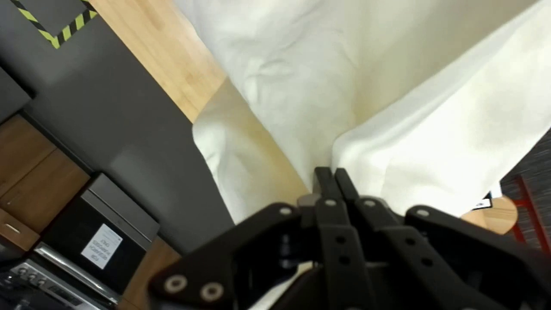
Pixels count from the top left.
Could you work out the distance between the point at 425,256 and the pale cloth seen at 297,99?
0.10 m
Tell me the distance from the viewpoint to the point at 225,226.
2.90 m
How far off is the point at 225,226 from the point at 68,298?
1.27 m
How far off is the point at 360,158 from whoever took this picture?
0.15 m
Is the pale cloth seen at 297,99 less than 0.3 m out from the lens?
Yes
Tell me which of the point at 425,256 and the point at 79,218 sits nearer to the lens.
The point at 425,256
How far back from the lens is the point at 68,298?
2.29 m
